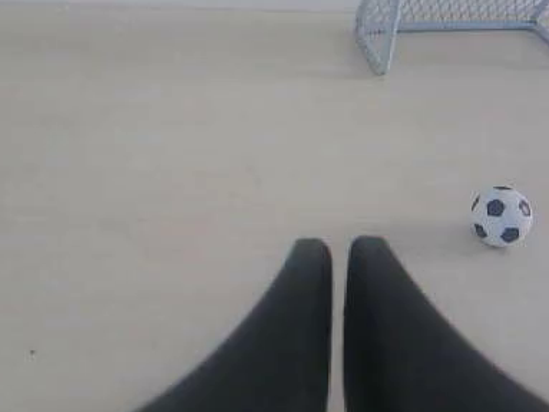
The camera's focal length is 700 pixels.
| the soccer ball fingertip range | 11.7 in |
